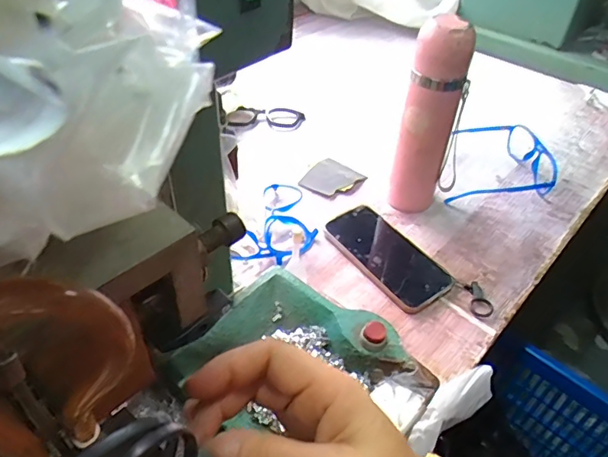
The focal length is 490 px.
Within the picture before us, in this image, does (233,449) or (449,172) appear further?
(449,172)

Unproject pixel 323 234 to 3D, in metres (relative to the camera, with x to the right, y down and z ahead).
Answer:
(0.025, 0.008, 0.606)

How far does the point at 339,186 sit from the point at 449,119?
0.17 meters

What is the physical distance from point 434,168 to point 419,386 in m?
0.32

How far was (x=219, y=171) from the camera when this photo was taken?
1.195 ft

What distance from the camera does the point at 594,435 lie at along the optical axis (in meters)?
0.89

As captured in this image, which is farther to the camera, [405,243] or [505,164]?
[505,164]

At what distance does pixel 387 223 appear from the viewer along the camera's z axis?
62.5cm

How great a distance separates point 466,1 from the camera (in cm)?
126.5

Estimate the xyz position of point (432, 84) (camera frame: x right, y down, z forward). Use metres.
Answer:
(0.144, -0.161, 0.547)

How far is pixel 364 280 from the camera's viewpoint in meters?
0.56

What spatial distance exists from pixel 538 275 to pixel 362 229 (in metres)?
0.22

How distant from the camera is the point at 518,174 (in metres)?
0.73

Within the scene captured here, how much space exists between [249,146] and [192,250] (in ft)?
2.18

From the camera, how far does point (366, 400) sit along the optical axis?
0.779 ft

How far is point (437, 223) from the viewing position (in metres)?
0.65

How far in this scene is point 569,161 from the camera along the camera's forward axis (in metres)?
0.76

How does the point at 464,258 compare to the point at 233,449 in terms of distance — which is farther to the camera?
the point at 464,258

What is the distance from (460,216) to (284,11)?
46.6cm

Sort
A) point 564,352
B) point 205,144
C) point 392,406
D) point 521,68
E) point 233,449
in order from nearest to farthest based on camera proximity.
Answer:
point 233,449 → point 205,144 → point 392,406 → point 521,68 → point 564,352

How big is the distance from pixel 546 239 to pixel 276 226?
348mm

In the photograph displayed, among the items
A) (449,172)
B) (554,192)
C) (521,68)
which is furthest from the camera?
(521,68)

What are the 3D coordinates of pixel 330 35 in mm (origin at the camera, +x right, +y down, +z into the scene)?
(65, -478, 1210)
